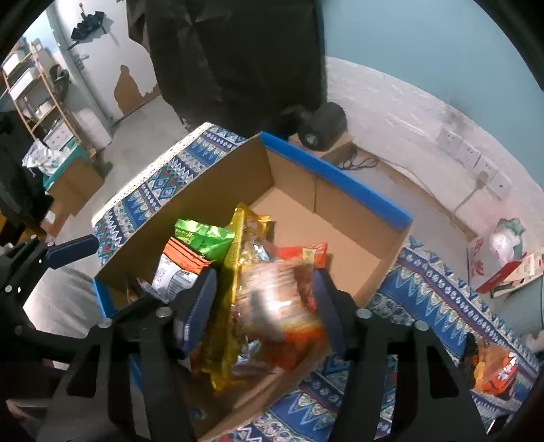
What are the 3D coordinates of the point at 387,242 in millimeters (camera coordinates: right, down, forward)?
(145, 27, 214)

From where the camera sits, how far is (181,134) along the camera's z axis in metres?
1.193

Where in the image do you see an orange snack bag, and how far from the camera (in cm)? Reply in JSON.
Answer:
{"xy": [282, 306], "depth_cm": 14.7}

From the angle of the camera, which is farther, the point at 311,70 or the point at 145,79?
the point at 145,79

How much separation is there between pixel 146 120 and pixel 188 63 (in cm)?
142.1

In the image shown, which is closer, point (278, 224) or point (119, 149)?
point (278, 224)

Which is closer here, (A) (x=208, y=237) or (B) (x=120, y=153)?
(A) (x=208, y=237)

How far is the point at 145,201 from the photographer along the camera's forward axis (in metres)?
0.402

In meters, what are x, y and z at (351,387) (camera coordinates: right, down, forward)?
(0.025, 0.048, 0.041)

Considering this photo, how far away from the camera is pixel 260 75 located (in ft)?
1.745

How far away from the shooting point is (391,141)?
671 mm

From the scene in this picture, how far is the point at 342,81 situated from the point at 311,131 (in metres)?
0.266

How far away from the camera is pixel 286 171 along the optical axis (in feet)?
0.953

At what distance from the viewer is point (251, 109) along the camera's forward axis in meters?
0.611

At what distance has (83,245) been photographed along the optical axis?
0.126 m

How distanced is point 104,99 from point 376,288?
2538 mm

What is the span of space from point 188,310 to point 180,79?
0.685 m

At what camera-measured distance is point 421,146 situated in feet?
1.858
